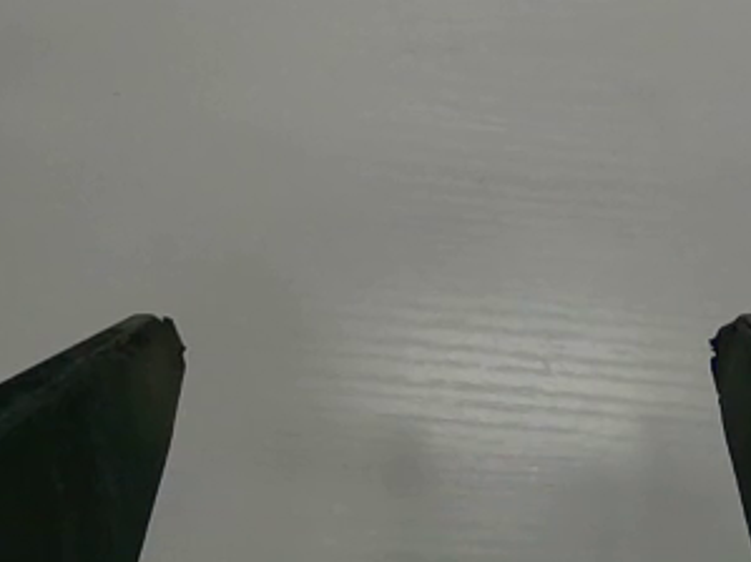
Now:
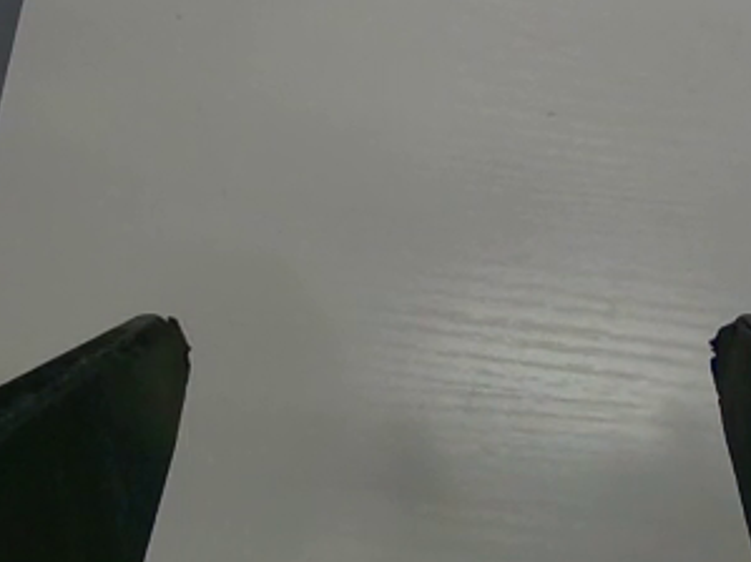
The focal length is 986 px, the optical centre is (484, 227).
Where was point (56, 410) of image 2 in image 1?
on the gripper
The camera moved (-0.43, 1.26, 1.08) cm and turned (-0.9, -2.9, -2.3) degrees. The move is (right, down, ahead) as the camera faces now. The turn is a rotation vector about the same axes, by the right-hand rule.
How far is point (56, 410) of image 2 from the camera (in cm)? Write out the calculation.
Same point in image 1: it moves with the camera, so can't triangulate
Estimated depth ≈ 10.8 cm
